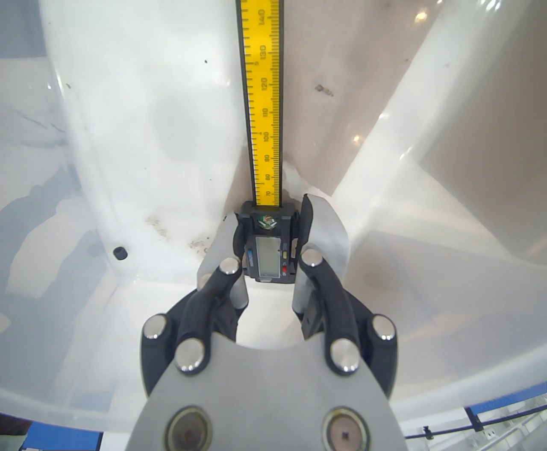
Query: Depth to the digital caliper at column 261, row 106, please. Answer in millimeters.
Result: Somewhere near 78 mm.
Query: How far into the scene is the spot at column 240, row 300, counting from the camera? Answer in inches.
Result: 3.5 in, roughly.
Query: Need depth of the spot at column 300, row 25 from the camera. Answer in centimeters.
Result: It's 7.1 cm away.
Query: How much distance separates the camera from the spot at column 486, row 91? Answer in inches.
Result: The depth is 3.0 in.
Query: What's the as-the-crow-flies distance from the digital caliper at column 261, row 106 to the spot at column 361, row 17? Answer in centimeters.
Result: It comes to 4.9 cm.
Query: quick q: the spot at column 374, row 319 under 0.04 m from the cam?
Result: Nope
